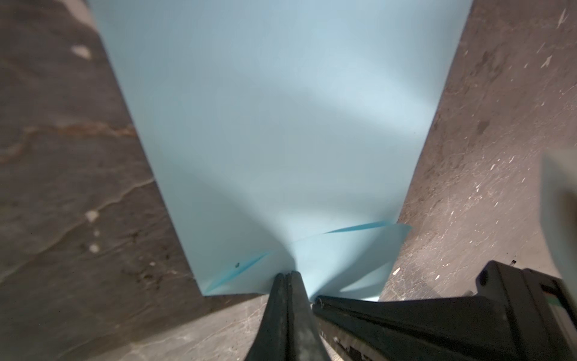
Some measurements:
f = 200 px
How big is the gap between the gripper tips and the blue paper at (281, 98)?
A. 0.04 metres B. 0.08 metres C. 0.01 metres D. 0.02 metres
Answer: B
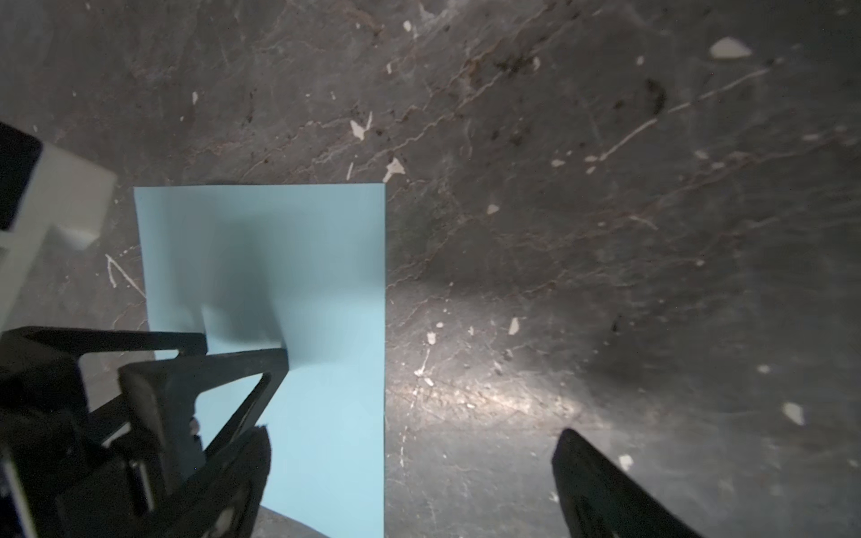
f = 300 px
How big is the gap between the gripper tips and the blue paper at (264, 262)?
A. 0.07 metres B. 0.02 metres C. 0.04 metres D. 0.12 metres
Answer: D
